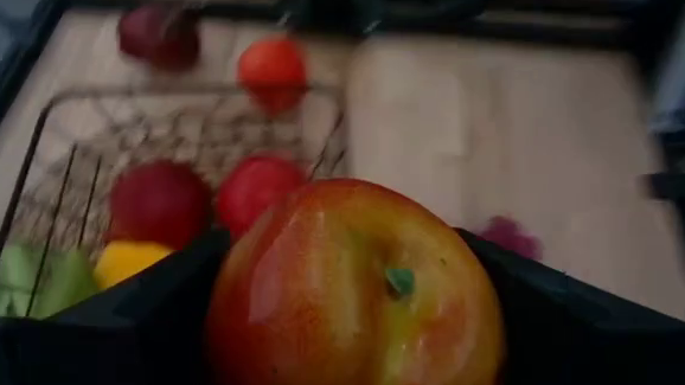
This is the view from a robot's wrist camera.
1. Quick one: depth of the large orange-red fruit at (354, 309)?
66mm
